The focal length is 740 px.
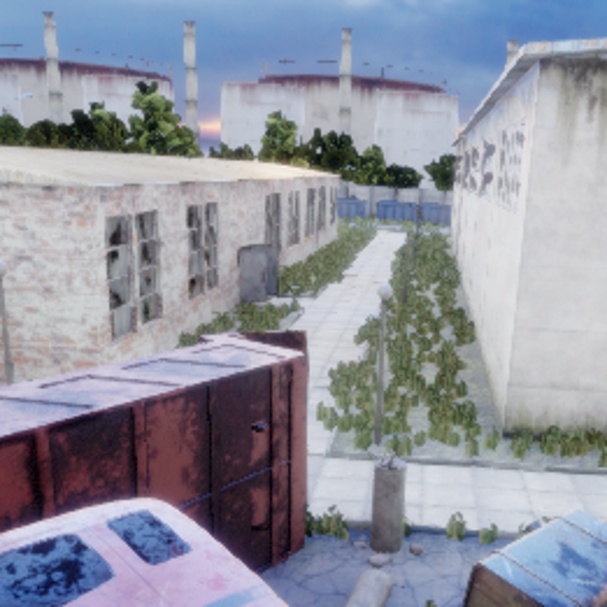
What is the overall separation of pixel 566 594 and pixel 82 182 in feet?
51.4

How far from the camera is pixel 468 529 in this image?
11.6 m

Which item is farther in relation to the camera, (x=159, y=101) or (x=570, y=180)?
(x=159, y=101)

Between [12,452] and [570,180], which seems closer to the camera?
[12,452]

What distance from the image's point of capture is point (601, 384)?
51.3 ft

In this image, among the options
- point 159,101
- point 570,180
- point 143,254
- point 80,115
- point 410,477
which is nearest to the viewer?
point 410,477

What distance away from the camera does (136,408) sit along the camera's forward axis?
8448 millimetres

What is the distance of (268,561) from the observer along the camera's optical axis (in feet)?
35.0

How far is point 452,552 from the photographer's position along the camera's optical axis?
439 inches

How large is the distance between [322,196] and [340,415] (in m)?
39.7

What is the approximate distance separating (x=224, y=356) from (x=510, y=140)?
13.4 meters

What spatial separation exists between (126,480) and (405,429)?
915cm

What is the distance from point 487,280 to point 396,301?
1086 centimetres

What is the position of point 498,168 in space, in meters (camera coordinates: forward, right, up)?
(22.24, 5.89, 3.92)

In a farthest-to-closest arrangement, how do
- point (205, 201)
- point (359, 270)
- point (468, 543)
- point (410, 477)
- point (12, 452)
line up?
point (359, 270), point (205, 201), point (410, 477), point (468, 543), point (12, 452)

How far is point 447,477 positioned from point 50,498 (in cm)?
843

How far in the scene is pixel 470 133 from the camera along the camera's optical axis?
1590 inches

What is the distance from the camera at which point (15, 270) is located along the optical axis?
18760mm

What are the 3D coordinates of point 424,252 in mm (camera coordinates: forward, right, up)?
(52467, 8704, 3386)

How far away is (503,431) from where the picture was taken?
16.2m

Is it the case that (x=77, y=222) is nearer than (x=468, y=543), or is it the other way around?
(x=468, y=543)

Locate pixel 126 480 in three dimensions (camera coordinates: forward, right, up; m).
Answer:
(8.51, -1.94, -2.03)

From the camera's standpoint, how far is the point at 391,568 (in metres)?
10.7
